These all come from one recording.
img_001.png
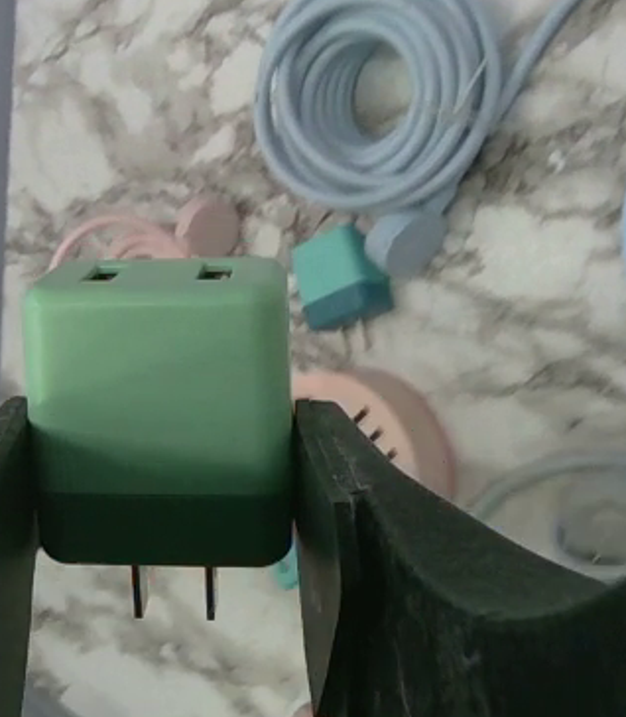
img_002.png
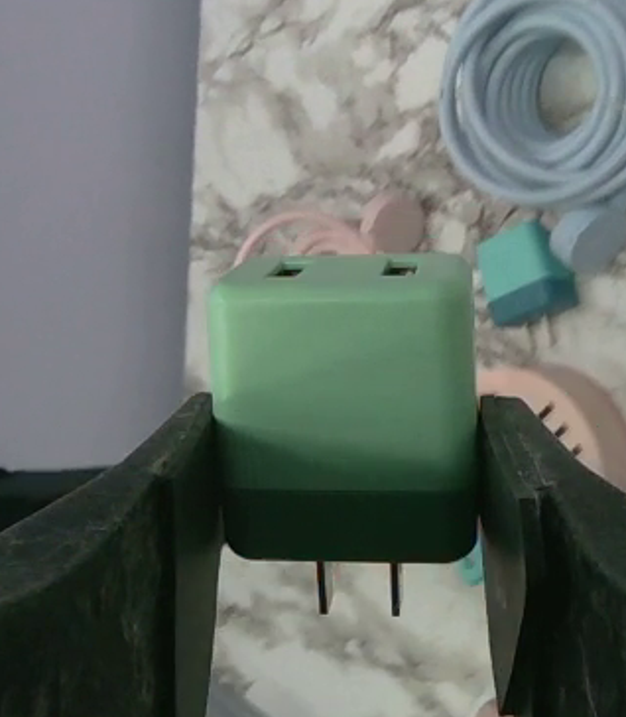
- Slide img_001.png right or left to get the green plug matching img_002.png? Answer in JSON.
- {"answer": "right"}
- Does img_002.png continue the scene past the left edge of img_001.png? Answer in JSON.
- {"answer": "yes"}
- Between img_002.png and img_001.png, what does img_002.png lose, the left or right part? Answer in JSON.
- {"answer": "right"}
